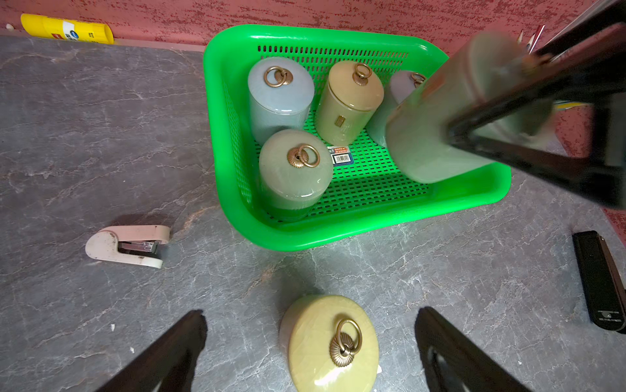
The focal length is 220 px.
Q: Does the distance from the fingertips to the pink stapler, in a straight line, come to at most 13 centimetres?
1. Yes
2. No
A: 2.
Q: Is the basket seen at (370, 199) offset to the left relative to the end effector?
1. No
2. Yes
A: 1.
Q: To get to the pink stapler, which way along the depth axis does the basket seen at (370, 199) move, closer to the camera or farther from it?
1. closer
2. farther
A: 1.
